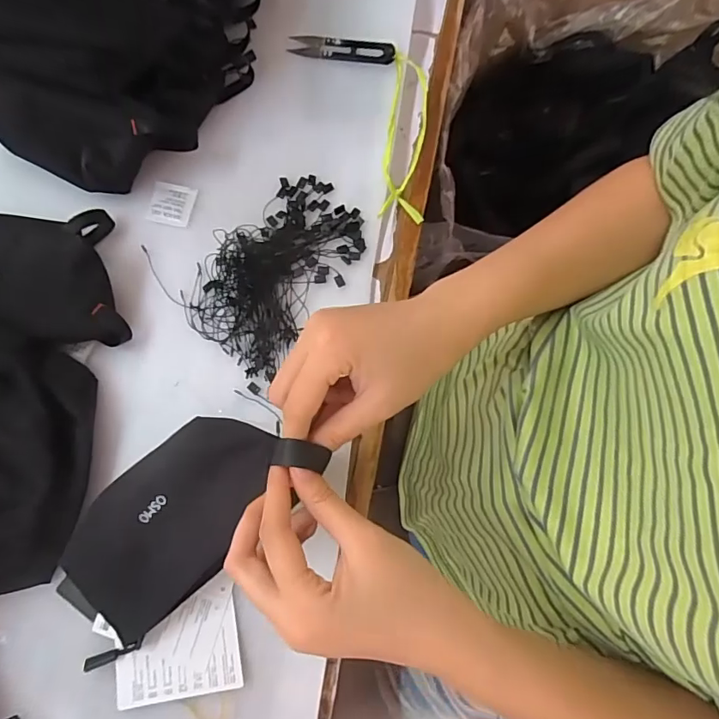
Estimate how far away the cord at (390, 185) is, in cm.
44.4
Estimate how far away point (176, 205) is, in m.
0.444
